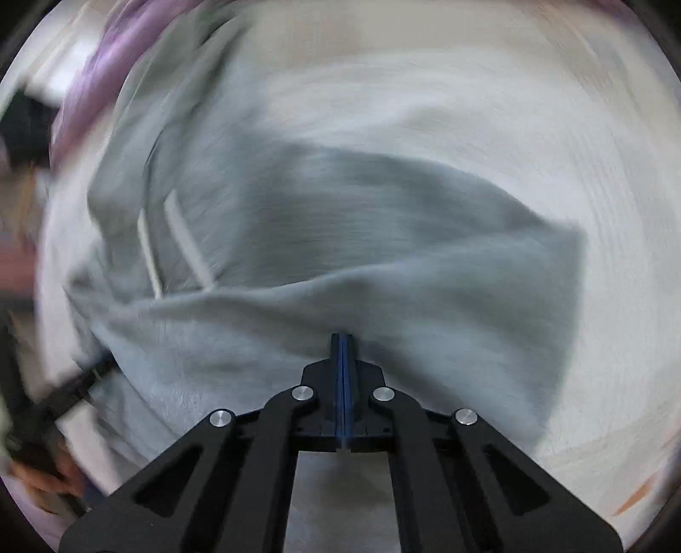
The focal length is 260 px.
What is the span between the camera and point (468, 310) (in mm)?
116

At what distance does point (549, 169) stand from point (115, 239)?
35.5 cm

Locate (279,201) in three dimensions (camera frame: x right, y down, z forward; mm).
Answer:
(-35, -43, 145)

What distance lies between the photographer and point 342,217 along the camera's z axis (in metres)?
0.133

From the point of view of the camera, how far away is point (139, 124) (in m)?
0.181

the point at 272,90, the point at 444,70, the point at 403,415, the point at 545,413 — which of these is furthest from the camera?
the point at 272,90

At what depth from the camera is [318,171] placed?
13.9 centimetres

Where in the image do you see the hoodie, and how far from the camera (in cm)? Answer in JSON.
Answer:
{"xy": [383, 238], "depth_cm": 12.9}

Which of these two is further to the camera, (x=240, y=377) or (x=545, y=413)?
(x=240, y=377)

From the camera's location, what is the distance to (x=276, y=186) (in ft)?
0.478

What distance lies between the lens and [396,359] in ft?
0.391

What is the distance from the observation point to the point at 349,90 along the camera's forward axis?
151 millimetres

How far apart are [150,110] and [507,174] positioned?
328 mm

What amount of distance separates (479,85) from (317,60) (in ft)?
0.416

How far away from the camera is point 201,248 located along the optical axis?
159 millimetres

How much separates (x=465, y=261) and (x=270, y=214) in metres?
0.109

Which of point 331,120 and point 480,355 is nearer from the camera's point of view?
point 480,355

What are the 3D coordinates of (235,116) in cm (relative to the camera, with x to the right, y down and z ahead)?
(-8.1, -12.3, 16.4)
